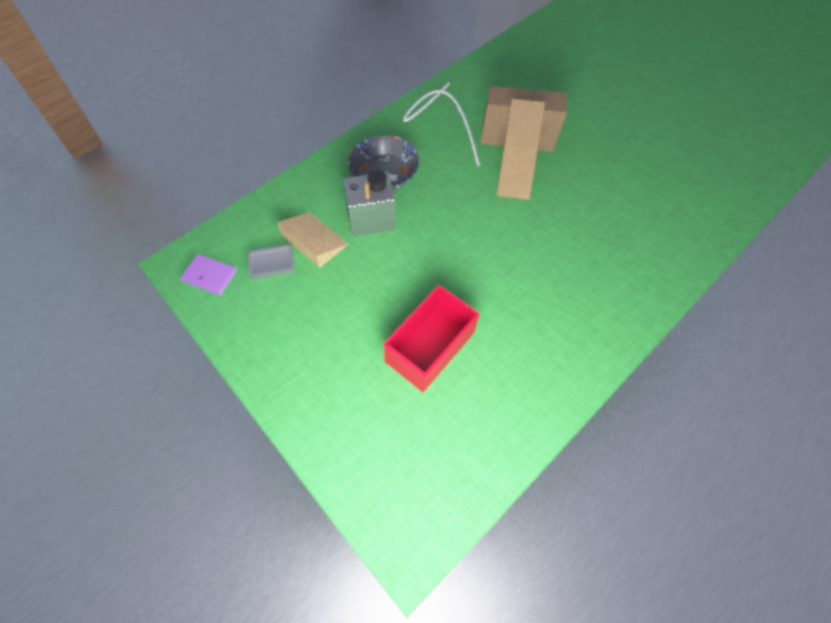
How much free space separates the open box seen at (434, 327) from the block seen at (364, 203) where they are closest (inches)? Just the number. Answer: 6.2
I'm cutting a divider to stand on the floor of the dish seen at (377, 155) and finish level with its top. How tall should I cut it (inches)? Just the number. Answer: 1.1
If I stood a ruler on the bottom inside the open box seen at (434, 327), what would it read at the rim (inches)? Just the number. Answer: 2.3
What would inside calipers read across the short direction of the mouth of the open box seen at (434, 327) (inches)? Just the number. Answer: 2.5
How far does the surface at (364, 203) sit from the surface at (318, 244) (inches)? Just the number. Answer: 4.0
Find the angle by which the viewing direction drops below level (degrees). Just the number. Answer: 62
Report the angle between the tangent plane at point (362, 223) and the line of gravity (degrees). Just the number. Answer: 0
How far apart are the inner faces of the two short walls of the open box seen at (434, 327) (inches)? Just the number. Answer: 4.4
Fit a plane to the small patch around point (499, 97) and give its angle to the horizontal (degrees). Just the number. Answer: 1
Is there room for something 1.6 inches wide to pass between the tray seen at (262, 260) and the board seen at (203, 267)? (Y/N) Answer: N
